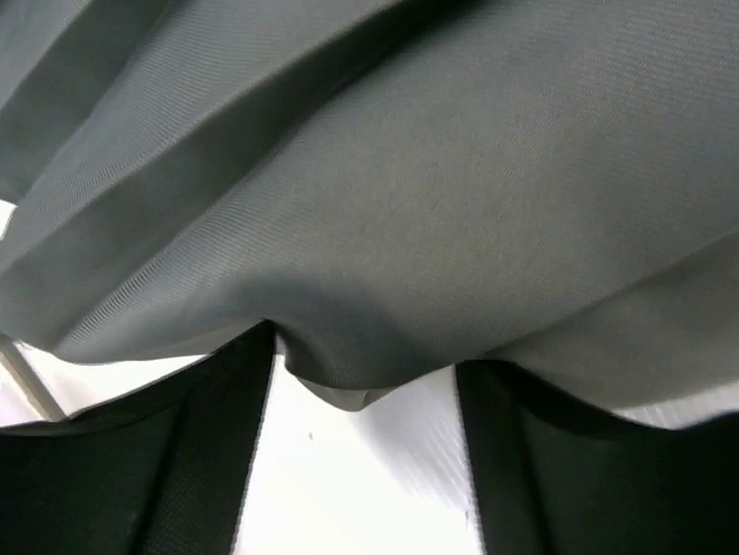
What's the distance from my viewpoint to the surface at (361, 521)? Close to 20.9 cm.
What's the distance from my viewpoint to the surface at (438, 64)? Close to 9.8 cm.
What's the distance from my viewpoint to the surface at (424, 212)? Close to 10.5 cm.
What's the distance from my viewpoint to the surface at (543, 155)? Close to 9.4 cm.
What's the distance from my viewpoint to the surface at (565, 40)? Close to 8.9 cm.
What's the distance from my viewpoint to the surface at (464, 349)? Close to 11.8 cm.
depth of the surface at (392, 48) Somewhere near 10.2 cm.
